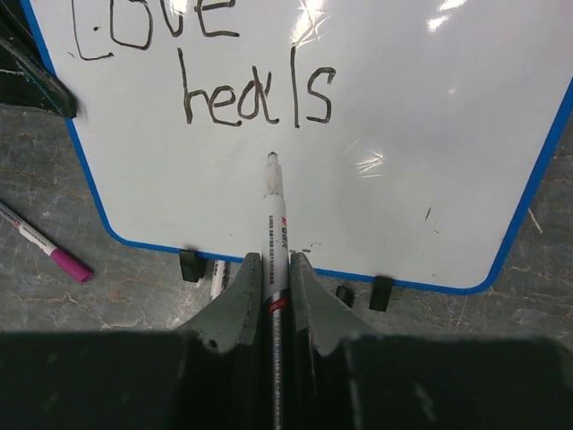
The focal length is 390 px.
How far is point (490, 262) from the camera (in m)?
0.252
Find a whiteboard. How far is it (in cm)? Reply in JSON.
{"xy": [404, 96], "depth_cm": 20.2}
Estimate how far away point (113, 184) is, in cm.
28.4
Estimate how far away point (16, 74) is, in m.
0.242
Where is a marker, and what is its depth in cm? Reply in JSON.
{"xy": [70, 264], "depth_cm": 34.3}
